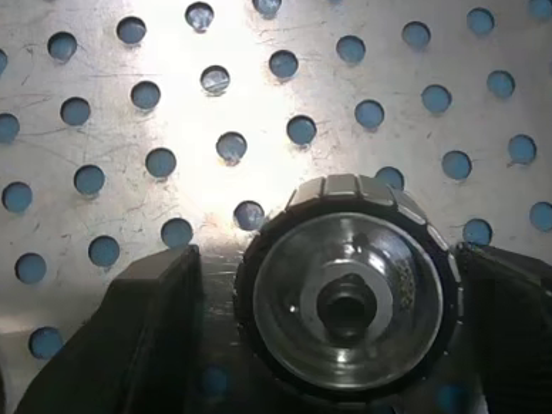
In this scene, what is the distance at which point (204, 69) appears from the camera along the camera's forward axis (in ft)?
0.384

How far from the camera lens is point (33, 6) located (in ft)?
0.388

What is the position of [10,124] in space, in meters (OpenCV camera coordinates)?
(-0.054, -0.017, 0.114)

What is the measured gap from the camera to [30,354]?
10.7 centimetres

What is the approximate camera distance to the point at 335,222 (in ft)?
0.317

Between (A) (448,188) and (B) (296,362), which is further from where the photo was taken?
(A) (448,188)

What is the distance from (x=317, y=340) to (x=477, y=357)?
0.035 metres

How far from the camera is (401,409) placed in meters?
0.107

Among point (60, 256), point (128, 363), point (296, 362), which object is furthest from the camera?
point (60, 256)

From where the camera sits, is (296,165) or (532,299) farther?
(296,165)

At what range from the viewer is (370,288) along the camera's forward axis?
0.303 feet

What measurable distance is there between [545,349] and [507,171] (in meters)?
0.049

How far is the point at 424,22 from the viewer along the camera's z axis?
12.0 centimetres

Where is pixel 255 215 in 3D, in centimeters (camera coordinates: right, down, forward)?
(-0.4, 0.2, 11.2)

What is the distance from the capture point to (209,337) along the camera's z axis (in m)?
0.108

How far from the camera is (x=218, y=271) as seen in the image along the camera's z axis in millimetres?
110

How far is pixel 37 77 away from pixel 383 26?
73 mm

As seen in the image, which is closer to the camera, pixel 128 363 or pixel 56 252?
pixel 128 363

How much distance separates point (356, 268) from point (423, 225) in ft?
0.044

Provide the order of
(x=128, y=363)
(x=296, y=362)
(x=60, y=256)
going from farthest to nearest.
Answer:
1. (x=60, y=256)
2. (x=296, y=362)
3. (x=128, y=363)

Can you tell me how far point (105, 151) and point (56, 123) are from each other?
12mm

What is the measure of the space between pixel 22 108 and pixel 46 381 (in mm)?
67

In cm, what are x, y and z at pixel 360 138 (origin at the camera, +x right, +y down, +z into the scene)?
(1.7, -1.4, 11.5)
